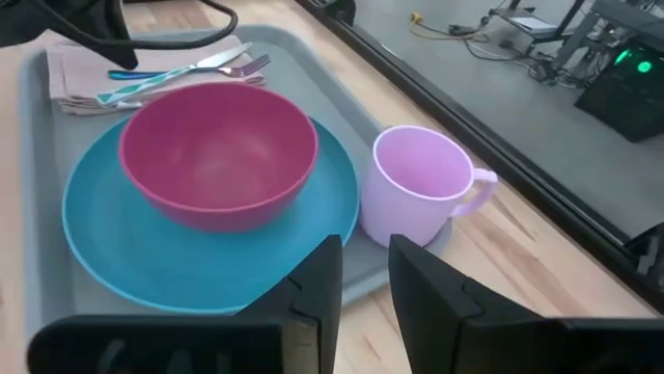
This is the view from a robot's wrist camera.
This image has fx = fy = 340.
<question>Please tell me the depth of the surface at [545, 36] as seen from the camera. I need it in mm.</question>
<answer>I'd say 2882 mm.</answer>
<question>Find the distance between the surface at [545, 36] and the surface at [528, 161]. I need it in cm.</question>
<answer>I'd say 168.1 cm.</answer>
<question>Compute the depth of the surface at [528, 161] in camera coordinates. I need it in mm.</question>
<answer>Roughly 1904 mm from the viewpoint.</answer>
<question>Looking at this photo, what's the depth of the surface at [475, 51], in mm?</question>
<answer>2762 mm.</answer>
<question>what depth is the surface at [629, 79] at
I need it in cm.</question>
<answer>Depth: 217.7 cm.</answer>
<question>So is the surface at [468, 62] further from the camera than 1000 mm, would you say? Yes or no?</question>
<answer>yes</answer>
